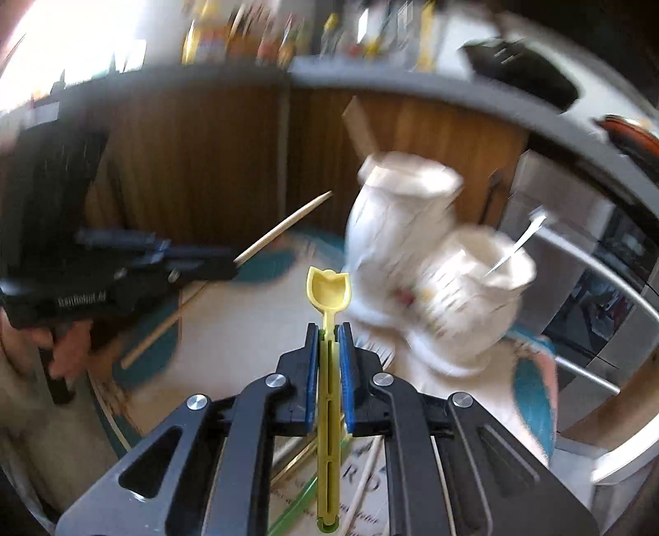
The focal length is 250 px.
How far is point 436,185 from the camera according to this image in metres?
0.18

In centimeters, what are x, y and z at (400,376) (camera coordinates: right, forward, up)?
(6.8, 21.1, -9.7)

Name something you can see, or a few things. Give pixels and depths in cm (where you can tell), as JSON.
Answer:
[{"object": "green straw", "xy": [297, 511]}, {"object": "oven", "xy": [610, 289]}, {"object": "small metal spoon", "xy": [515, 248]}, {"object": "yellow plastic spoon", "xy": [330, 289], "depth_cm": 13.8}, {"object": "holder", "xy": [396, 231], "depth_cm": 20.0}]

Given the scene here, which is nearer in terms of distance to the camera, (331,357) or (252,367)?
(331,357)

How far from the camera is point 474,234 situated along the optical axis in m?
0.21

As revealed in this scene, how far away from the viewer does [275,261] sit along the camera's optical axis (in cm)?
33.1

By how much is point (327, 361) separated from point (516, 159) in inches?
16.98

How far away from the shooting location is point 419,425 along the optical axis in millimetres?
56

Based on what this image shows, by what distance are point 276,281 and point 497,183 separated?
388mm

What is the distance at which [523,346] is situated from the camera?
23.0 cm

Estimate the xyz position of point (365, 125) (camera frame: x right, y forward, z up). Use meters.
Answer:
(0.076, 0.427, 0.278)

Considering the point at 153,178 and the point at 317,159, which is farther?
the point at 317,159

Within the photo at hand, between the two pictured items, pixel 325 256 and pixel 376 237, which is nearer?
pixel 376 237

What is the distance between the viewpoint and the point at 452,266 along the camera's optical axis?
7.20 inches

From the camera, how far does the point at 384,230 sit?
8.10 inches

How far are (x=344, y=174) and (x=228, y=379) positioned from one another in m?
0.45

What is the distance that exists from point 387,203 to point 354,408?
0.17 metres

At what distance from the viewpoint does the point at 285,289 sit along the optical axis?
294mm
